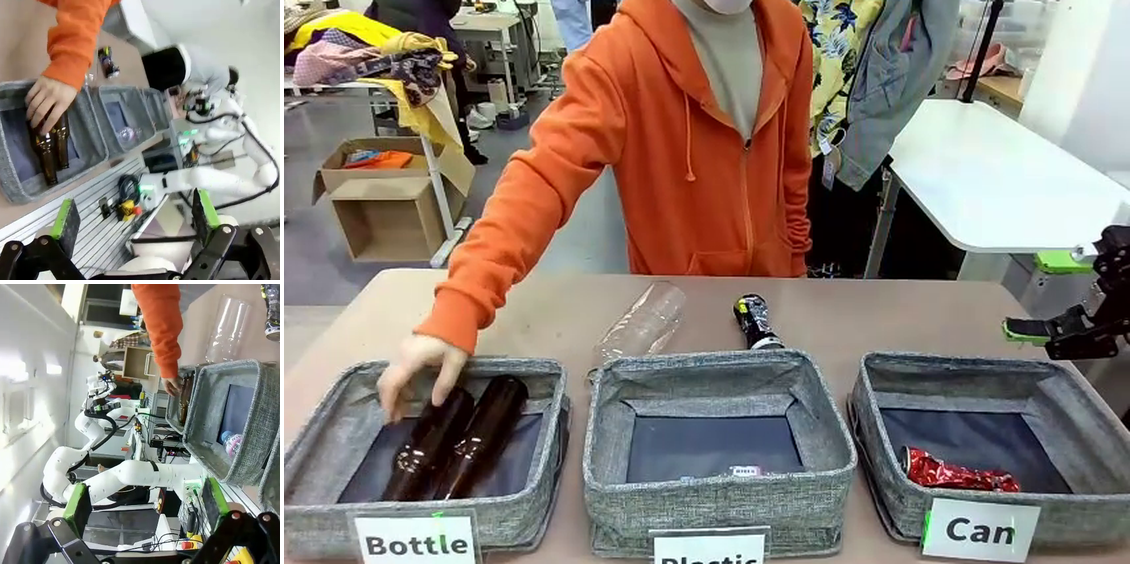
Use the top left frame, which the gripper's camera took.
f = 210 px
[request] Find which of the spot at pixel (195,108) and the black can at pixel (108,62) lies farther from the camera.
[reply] That would be the spot at pixel (195,108).
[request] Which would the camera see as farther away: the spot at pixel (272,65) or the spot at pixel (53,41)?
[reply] The spot at pixel (272,65) is deeper.
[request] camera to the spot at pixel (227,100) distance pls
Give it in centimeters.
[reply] It's 96.9 centimeters away.
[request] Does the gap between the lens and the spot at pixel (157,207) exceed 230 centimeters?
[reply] nope
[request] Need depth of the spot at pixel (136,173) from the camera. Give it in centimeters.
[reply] Around 113.6 centimeters.
